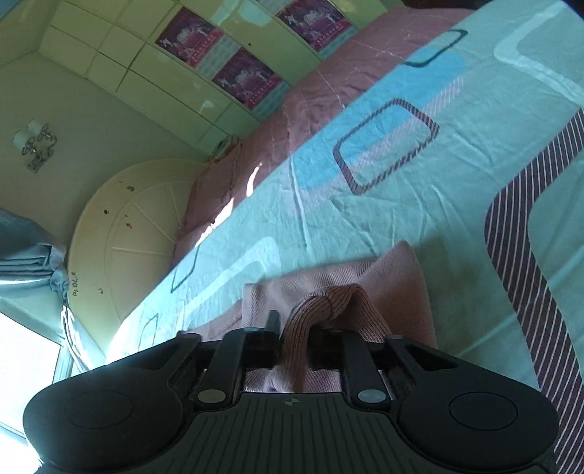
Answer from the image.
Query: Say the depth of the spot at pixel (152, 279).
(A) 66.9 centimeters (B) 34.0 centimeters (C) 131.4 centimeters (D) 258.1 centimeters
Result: (C) 131.4 centimeters
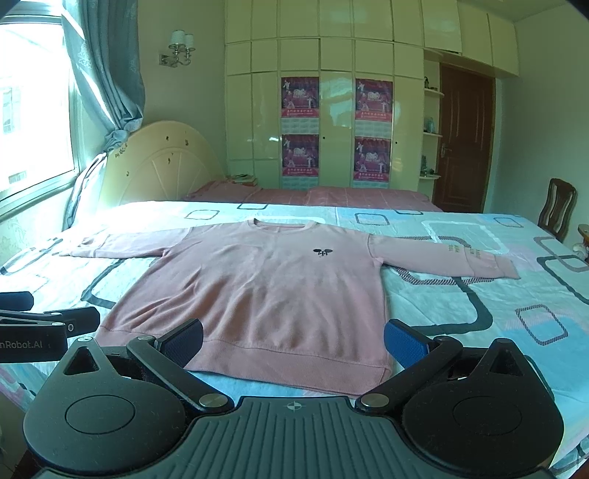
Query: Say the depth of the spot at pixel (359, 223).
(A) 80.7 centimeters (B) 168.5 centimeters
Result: (A) 80.7 centimeters
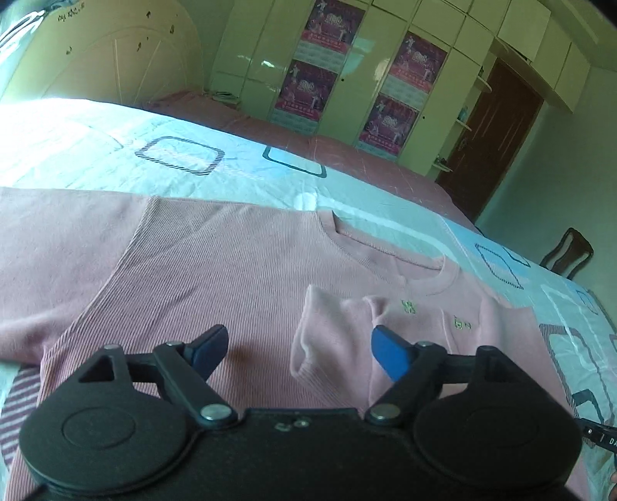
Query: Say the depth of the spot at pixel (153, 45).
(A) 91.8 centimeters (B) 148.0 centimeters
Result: (A) 91.8 centimeters
